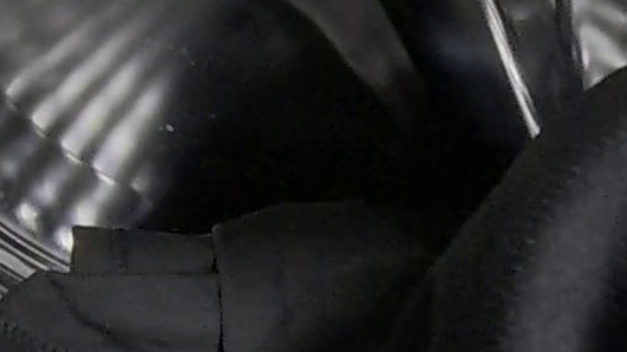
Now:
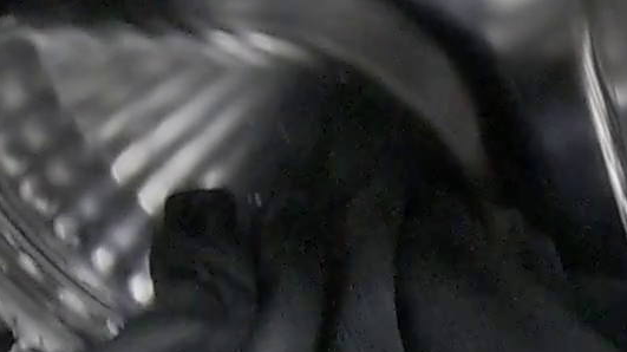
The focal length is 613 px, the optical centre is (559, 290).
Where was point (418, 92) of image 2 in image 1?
[315, 1]
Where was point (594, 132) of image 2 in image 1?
[488, 37]
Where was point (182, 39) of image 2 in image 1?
out of view
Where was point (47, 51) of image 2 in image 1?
out of view
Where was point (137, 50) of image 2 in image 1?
out of view
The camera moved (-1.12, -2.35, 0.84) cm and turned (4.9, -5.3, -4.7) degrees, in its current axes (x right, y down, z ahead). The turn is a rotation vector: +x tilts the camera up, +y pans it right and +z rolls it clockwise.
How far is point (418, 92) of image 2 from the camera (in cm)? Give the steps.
Match in image 1: (315, 1)
Lens distortion: too large to triangulate
Depth ~ 21.1 cm
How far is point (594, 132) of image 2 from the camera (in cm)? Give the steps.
Match in image 1: (488, 37)
Lens distortion: too large to triangulate
Depth ~ 23.5 cm
